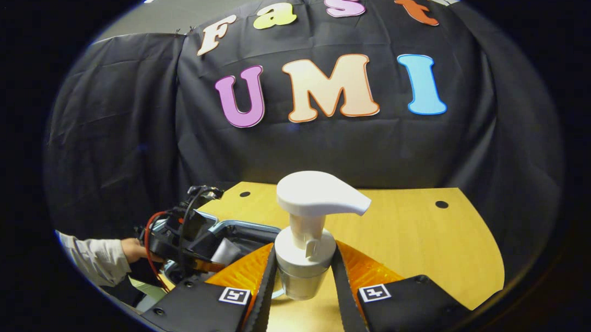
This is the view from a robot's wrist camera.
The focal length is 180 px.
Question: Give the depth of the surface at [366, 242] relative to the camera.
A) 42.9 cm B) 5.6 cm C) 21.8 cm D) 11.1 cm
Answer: A) 42.9 cm

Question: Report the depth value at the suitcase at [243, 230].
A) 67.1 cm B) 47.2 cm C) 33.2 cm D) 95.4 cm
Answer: B) 47.2 cm

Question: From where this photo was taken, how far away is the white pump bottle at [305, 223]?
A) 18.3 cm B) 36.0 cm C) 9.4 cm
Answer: C) 9.4 cm

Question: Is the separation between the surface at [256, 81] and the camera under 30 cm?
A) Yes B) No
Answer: B) No

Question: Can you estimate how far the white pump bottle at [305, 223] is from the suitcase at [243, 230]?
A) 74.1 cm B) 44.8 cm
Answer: B) 44.8 cm

